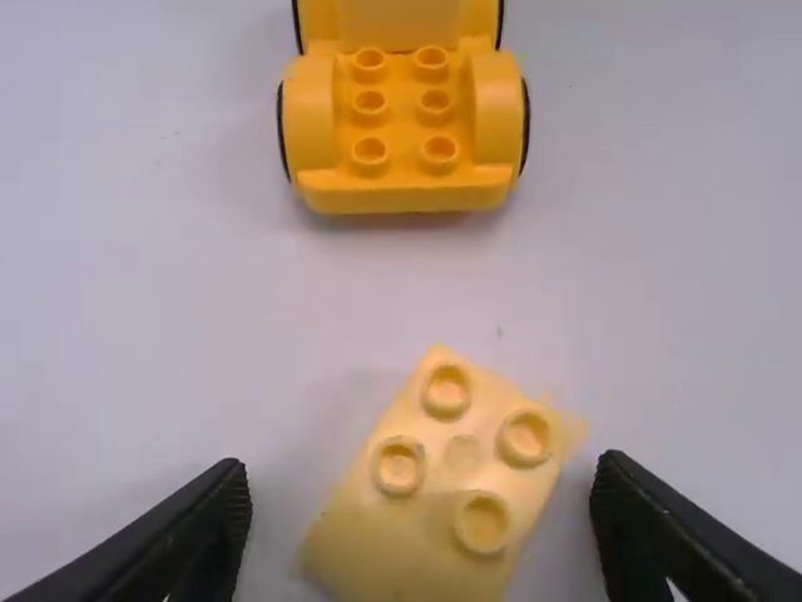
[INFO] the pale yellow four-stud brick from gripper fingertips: 13 mm
